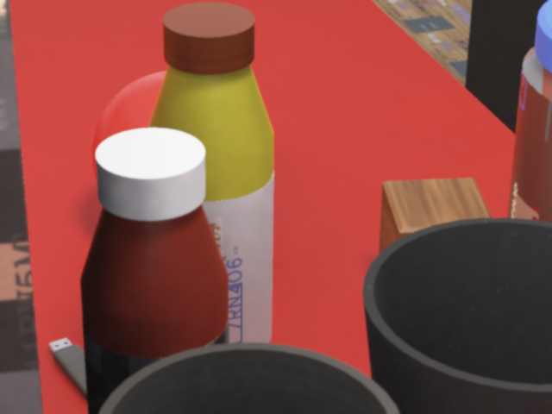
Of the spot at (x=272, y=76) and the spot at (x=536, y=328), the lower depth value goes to the spot at (x=536, y=328).
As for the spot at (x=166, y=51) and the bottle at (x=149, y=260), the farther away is the spot at (x=166, y=51).
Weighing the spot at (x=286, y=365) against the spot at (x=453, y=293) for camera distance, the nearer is the spot at (x=286, y=365).
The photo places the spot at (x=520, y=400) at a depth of 373 mm.
